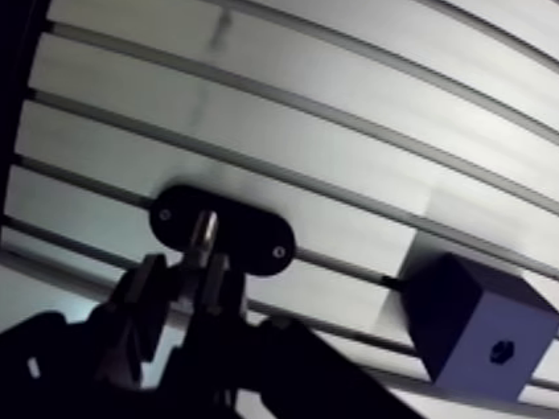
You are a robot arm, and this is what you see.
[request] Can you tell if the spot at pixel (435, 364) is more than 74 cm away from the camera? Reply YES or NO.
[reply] NO.
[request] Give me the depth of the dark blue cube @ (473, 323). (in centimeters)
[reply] The dark blue cube @ (473, 323) appears at a camera distance of 30.2 cm.
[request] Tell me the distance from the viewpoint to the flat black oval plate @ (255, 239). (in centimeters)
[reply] The camera sees the flat black oval plate @ (255, 239) at a depth of 34.6 cm.
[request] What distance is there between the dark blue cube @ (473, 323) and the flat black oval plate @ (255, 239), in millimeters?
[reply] The flat black oval plate @ (255, 239) lies at a distance from the dark blue cube @ (473, 323) of about 156 mm.
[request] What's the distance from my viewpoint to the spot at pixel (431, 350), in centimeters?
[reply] The distance from the camera to the spot at pixel (431, 350) is 33.3 cm.
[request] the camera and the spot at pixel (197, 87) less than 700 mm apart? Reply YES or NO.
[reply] YES.
